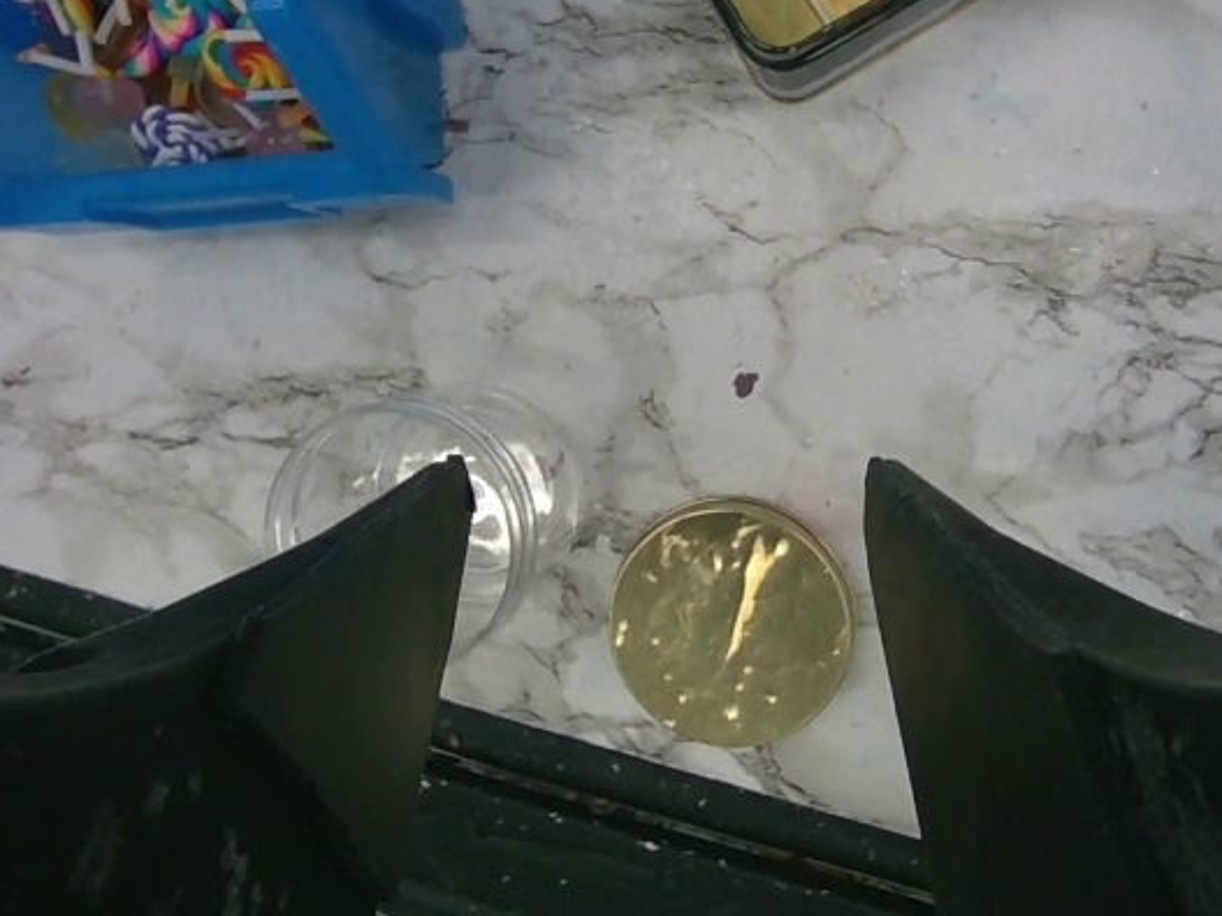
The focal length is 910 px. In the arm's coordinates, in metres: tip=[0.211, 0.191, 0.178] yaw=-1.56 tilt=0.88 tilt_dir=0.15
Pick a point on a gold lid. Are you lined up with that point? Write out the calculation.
Gold lid: at (733, 615)
Spot straight below the gripper: (767, 420)
Gap right in the picture ≈ -0.012 m
Gap up in the picture ≈ -0.065 m
Picture right, in the arm's axes = (cos(yaw), sin(yaw)) = (cos(-1.56), sin(-1.56)) = (0.011, -1.000)
Picture up, in the arm's axes = (-sin(yaw), cos(yaw)) = (1.000, 0.011)
Move = gap right * picture right + gap up * picture up = -0.012 * (0.011, -1.000) + (-0.065) * (1.000, 0.011) = (-0.065, 0.011) m
New position = tip + move = (0.211, 0.191) + (-0.065, 0.011) = (0.146, 0.202) m
Length of the move = sqrt((-0.065)^2 + 0.011^2) = 0.066 m
Lined up (within 0.02 m)? 0.066 >= 0.02, so no
